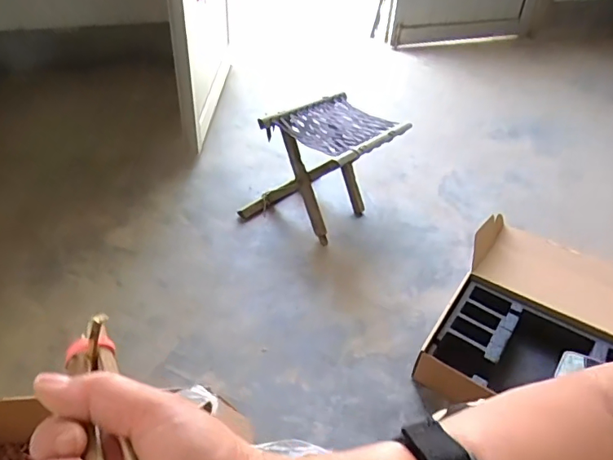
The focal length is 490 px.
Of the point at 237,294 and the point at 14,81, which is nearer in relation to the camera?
the point at 237,294

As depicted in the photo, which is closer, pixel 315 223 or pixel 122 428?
pixel 122 428

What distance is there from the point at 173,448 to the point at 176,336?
2.797 feet

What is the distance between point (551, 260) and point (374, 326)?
1.778ft

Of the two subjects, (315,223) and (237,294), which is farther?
(315,223)

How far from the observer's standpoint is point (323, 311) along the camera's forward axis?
106.1cm

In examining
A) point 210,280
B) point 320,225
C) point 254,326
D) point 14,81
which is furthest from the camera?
point 14,81

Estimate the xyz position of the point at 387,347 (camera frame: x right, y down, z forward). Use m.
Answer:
(0.165, 0.239, 1.007)

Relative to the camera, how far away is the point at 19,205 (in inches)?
54.65

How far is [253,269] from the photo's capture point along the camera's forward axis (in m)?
1.163

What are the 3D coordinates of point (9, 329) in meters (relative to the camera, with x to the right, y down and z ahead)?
(-0.584, 0.195, 0.970)

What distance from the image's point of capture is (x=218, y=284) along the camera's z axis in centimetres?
111.7

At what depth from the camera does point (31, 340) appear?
94.9 centimetres

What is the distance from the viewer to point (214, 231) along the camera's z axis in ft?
4.290

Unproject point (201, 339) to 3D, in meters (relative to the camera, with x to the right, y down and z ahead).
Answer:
(-0.213, 0.223, 1.003)

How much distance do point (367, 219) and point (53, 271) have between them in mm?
797

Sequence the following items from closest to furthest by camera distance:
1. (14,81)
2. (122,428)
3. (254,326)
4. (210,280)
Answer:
1. (122,428)
2. (254,326)
3. (210,280)
4. (14,81)

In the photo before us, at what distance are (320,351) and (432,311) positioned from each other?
286 mm

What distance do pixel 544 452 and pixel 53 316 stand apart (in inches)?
39.38

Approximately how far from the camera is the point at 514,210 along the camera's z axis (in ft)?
4.756

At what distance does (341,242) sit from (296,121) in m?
0.328

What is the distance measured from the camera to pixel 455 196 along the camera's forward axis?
1.482 m

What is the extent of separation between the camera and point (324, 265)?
3.894ft
